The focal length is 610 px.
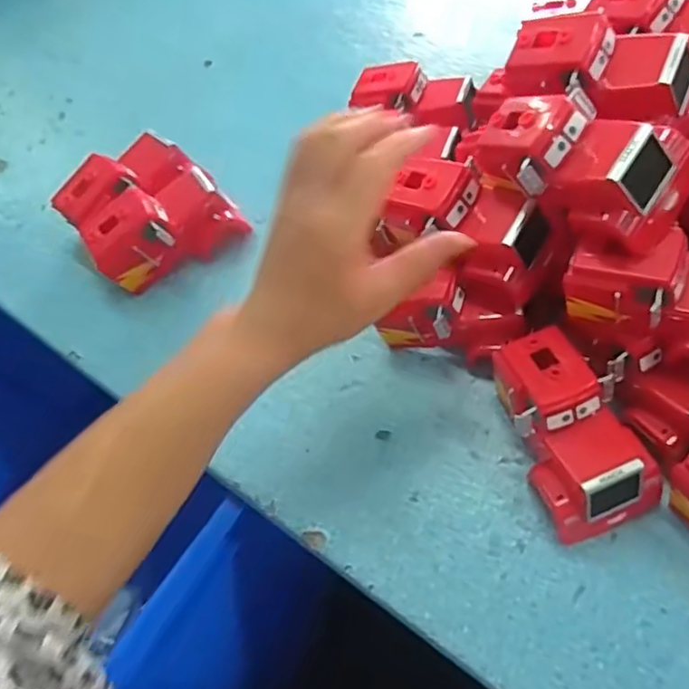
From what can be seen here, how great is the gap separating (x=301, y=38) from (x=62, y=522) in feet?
2.285

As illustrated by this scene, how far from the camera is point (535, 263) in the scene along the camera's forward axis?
1.340 feet

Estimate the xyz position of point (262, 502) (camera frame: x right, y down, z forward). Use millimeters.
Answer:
(-52, 106, 441)

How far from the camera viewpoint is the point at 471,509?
407 mm

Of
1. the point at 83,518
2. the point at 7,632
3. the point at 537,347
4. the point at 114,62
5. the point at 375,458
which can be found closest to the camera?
the point at 7,632

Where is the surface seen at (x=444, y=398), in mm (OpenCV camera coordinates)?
(77, 39, 451)

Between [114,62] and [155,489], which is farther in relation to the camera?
[114,62]

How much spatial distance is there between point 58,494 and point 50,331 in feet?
0.896

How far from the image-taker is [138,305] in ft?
1.858

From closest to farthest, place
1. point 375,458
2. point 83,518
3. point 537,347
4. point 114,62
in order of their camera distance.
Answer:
1. point 83,518
2. point 537,347
3. point 375,458
4. point 114,62

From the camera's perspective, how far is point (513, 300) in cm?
40.9

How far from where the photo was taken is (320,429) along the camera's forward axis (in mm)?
461

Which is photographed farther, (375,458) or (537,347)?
(375,458)

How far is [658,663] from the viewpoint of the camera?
341mm

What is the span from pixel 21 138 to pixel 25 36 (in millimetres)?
249

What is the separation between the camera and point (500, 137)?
0.371 metres

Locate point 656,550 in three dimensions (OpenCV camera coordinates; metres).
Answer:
(0.198, 0.128, 0.369)

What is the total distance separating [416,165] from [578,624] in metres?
0.319

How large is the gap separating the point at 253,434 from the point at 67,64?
1.991ft

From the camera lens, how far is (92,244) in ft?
1.737

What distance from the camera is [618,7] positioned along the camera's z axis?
15.78 inches

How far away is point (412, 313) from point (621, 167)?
0.175 m

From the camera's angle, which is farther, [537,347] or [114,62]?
[114,62]
